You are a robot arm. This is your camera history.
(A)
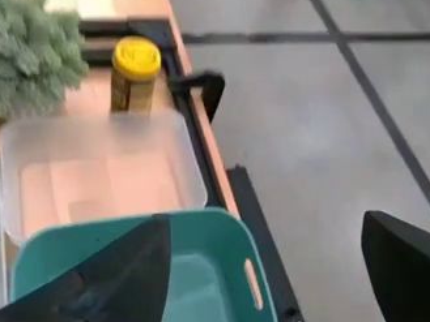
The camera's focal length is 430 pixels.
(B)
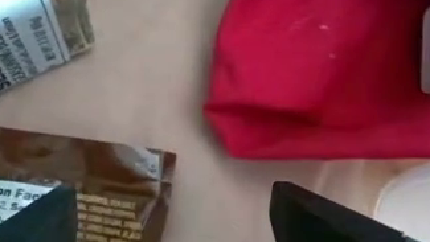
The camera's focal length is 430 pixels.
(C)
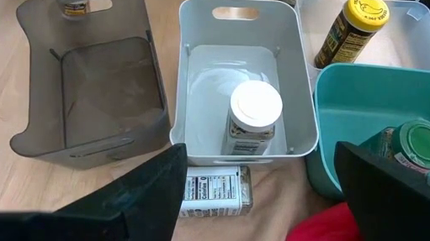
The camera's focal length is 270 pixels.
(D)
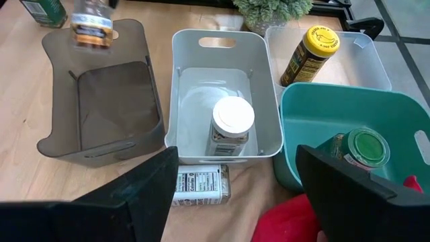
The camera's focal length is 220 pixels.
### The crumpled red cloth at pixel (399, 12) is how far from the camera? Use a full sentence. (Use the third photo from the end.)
The scene depth at the crumpled red cloth at pixel (399, 12) is 0.5 feet.

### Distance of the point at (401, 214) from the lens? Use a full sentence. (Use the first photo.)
The point at (401, 214) lies at roughly 5.2 feet from the camera.

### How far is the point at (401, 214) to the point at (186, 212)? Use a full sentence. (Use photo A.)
The real-world distance between the point at (401, 214) and the point at (186, 212) is approximately 4.6 feet.

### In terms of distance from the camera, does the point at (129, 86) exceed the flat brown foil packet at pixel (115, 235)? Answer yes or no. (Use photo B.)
yes

